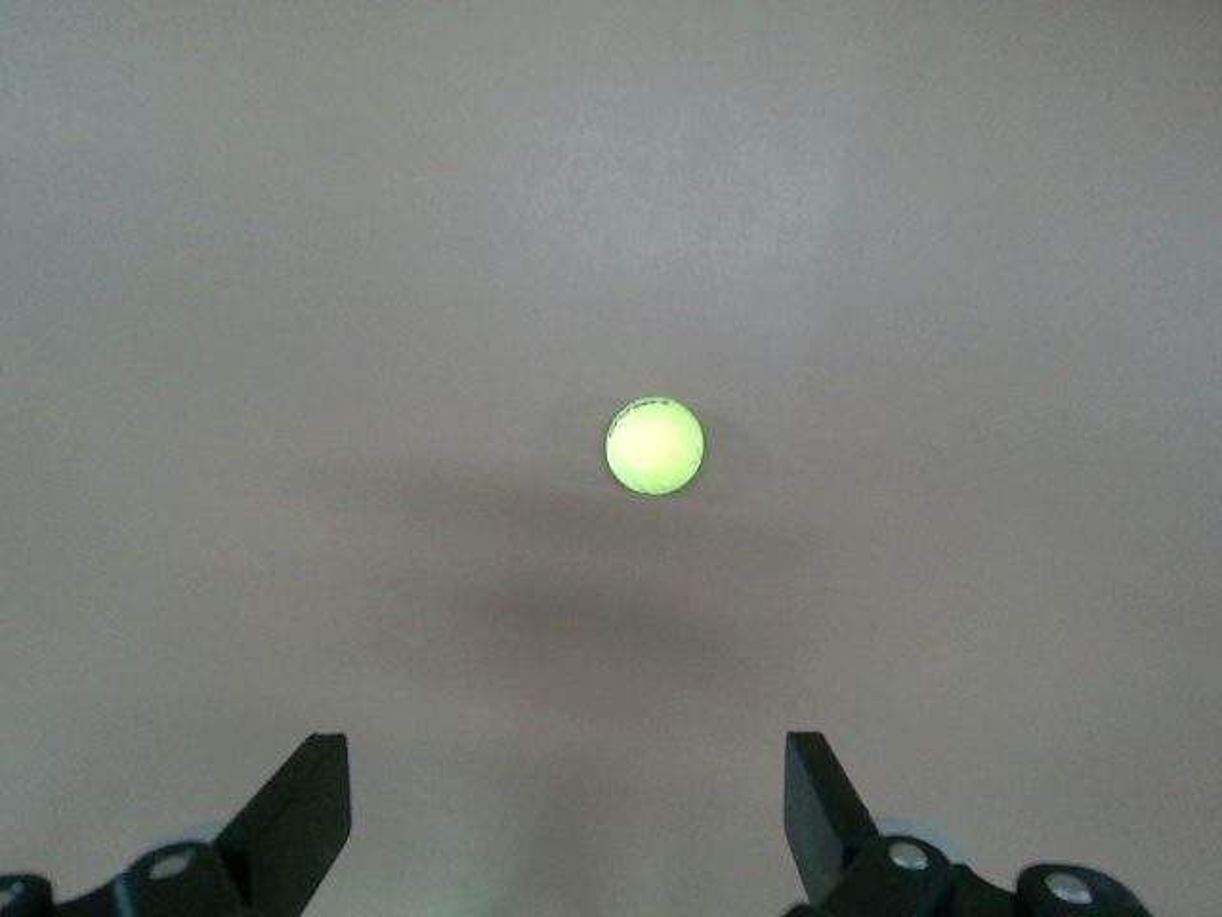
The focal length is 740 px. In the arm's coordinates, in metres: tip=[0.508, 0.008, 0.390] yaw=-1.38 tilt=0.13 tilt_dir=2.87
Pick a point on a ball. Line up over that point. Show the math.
Ball: pixel (655, 446)
Where the gripper would land: (631, 450)
Error right in the image ≈ 0.017 m
Error up in the image ≈ 0.004 m
Image right, in the arm's axes = (cos(yaw), sin(yaw)) = (cos(-1.38), sin(-1.38)) = (0.190, -0.982)
Image up, in the arm's axes = (-sin(yaw), cos(yaw)) = (0.982, 0.190)
Move = error right × image right + error up × image up = 0.017 × (0.190, -0.982) + 0.004 × (0.982, 0.190) = (0.007, -0.016) m
New position = tip + move = (0.508, 0.008) + (0.007, -0.016) = (0.515, -0.008) m
Distance to move = √(0.007² + (-0.016)²) = 0.017 m
Lined up before the move (within 0.02 m)? 0.017 < 0.02, so yes
